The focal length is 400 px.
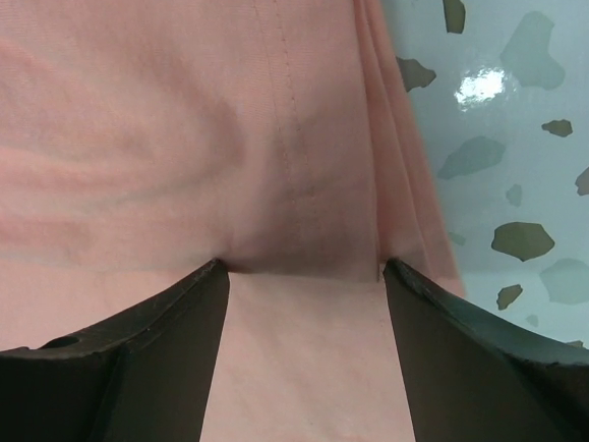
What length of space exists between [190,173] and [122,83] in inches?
1.40

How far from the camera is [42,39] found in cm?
12.5

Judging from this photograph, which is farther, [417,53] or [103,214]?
[103,214]

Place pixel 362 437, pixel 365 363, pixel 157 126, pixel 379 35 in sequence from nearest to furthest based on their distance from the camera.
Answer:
1. pixel 379 35
2. pixel 157 126
3. pixel 365 363
4. pixel 362 437

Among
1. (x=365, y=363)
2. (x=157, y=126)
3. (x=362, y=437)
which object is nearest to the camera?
(x=157, y=126)

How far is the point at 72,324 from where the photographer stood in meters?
0.194

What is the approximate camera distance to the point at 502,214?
0.436 ft

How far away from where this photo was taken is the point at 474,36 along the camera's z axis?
4.17 inches

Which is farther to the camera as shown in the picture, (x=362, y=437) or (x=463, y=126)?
(x=362, y=437)

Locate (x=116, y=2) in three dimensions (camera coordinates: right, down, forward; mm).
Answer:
(-51, -63, 115)

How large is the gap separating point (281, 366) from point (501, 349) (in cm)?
14.1

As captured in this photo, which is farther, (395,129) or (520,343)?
(395,129)

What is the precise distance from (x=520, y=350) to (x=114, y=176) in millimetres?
137

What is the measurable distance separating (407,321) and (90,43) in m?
0.129

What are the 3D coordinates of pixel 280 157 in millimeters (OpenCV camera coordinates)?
(-5, -21, 132)

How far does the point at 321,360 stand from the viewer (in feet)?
0.609

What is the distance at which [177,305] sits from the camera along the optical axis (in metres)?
0.100

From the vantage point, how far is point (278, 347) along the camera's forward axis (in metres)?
0.185

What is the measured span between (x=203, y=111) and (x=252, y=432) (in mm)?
179

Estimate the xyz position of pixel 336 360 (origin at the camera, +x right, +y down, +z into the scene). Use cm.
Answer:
(1.9, 6.4, 18.4)

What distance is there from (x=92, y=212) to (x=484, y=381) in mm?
148

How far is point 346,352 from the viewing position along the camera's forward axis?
7.09 inches

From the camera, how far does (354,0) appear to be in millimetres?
105
